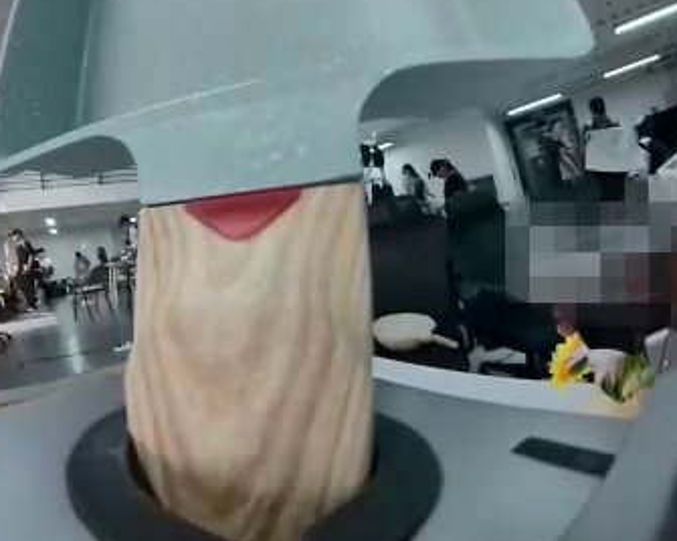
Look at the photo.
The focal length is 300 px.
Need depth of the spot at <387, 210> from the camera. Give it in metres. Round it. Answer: about 1.71 m
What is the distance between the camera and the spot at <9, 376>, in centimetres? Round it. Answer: about 156 cm
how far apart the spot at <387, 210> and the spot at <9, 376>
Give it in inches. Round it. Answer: about 122 in
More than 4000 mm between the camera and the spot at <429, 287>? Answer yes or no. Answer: no
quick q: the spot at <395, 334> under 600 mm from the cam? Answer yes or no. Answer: no
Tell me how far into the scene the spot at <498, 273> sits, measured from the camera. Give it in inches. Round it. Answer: about 67 in
